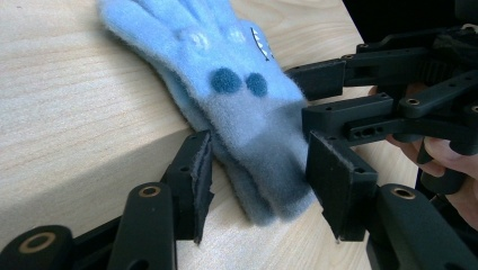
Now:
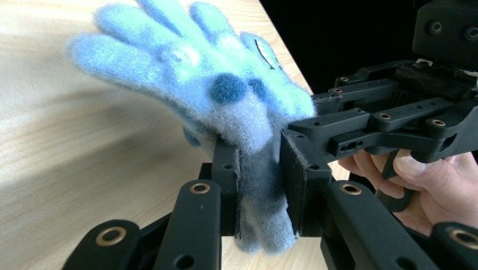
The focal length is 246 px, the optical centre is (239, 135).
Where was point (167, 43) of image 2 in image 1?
moved
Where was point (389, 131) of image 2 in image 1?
moved
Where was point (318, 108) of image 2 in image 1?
moved
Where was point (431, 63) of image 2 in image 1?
moved
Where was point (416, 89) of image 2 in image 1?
moved
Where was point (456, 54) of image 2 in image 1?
out of view
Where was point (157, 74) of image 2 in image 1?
moved
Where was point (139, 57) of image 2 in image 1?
moved
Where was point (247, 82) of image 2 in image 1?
moved
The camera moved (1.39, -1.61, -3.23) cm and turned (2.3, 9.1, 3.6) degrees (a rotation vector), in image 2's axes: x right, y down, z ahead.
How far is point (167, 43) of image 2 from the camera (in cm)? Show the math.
Match in image 1: it moved, so can't triangulate
Estimated depth ≈ 8.5 cm
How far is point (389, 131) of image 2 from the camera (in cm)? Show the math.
Match in image 1: it moved, so can't triangulate
Estimated depth ≈ 11.8 cm
